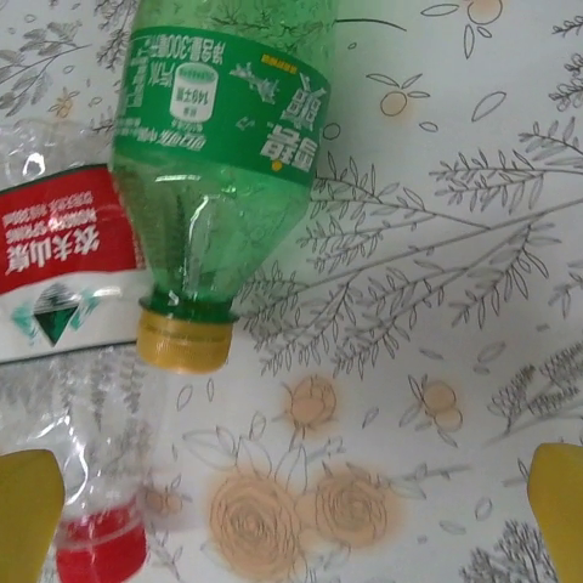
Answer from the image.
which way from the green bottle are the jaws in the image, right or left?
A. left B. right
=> B
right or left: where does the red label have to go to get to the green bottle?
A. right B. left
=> A
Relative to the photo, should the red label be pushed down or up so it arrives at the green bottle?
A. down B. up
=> B
